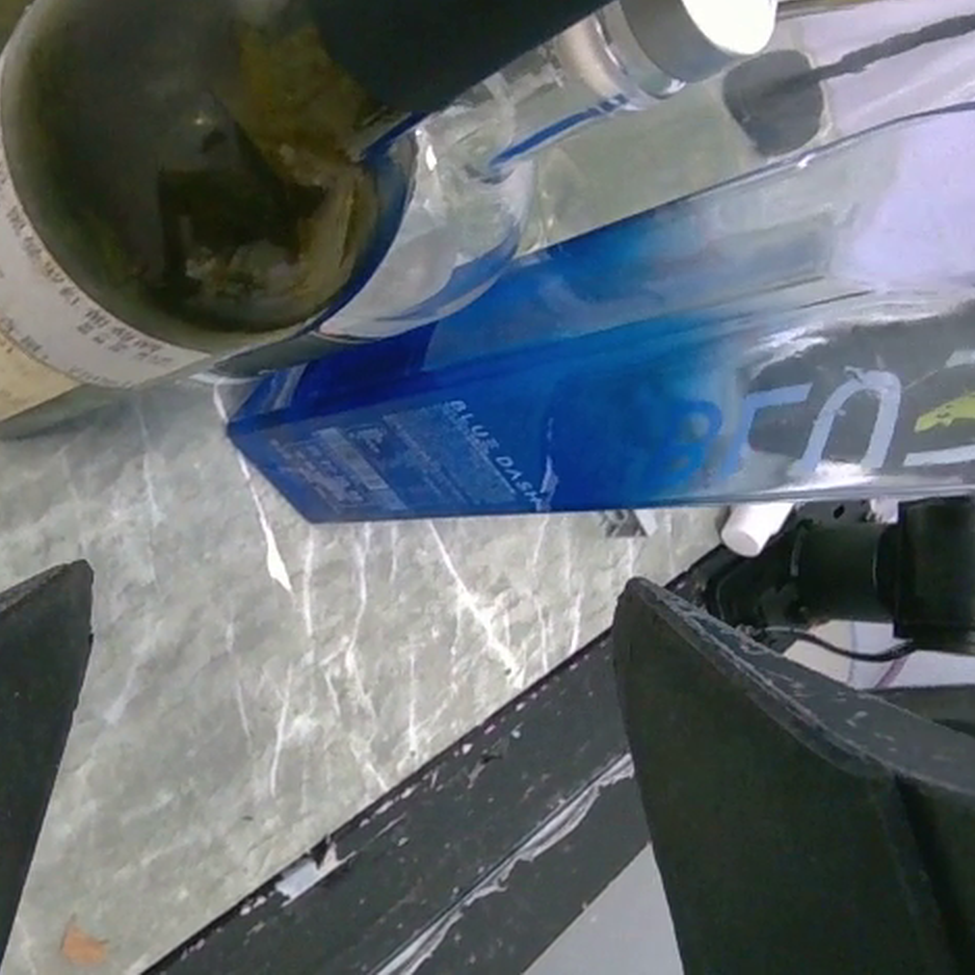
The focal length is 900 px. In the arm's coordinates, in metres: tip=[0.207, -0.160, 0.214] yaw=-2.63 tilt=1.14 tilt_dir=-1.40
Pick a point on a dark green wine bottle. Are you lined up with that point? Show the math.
Dark green wine bottle: at (165, 194)
Spot straight below the gripper: (24, 592)
Offset right in the image ≈ -0.036 m, ignoring height (the point only appears right of the landing spot because of the viewpoint)
Offset up in the image ≈ 0.059 m
Image right, in the arm's axes = (cos(yaw), sin(yaw)) = (cos(-2.63), sin(-2.63)) = (-0.872, -0.490)
Image up, in the arm's axes = (-sin(yaw), cos(yaw)) = (0.490, -0.872)
Move = offset right × image right + offset up × image up = -0.036 × (-0.872, -0.490) + 0.059 × (0.490, -0.872) = (0.060, -0.034) m
New position = tip + move = (0.207, -0.160) + (0.060, -0.034) = (0.267, -0.194) m
Length of the move = √(0.060² + (-0.034)²) = 0.069 m
Lined up (within 0.02 m)? 0.069 ≥ 0.02, so no
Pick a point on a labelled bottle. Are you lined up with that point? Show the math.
Labelled bottle: at (857, 325)
Spot straight below the gripper: (24, 592)
Offset right in the image ≈ 0.083 m
Offset up in the image ≈ 0.050 m
Image right, in the arm's axes = (cos(yaw), sin(yaw)) = (cos(-2.63), sin(-2.63)) = (-0.872, -0.490)
Image up, in the arm's axes = (-sin(yaw), cos(yaw)) = (0.490, -0.872)
Move = offset right × image right + offset up × image up = 0.083 × (-0.872, -0.490) + 0.050 × (0.490, -0.872) = (-0.048, -0.084) m
New position = tip + move = (0.207, -0.160) + (-0.048, -0.084) = (0.159, -0.244) m
Length of the move = √((-0.048)² + (-0.084)²) = 0.097 m
Lined up (within 0.02 m)? 0.097 ≥ 0.02, so no
